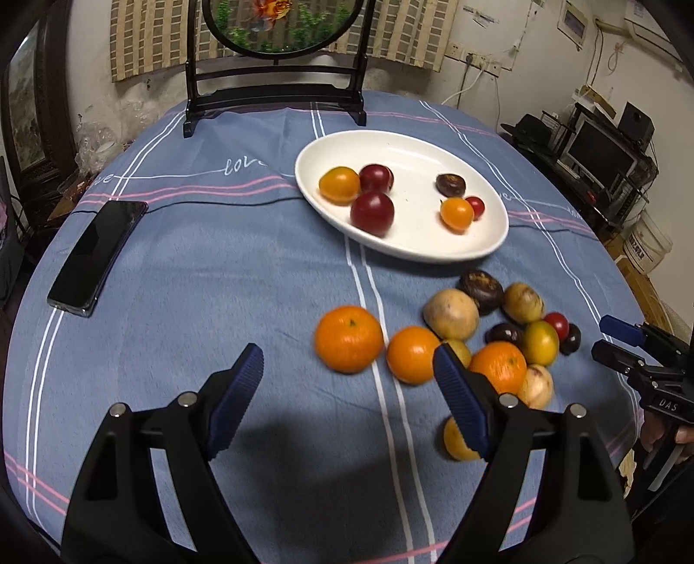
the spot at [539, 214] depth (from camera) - 346 mm
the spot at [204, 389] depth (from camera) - 80 mm
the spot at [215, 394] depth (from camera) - 77 mm
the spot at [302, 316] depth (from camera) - 195 mm
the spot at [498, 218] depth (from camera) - 278 mm
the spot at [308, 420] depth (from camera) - 148 mm
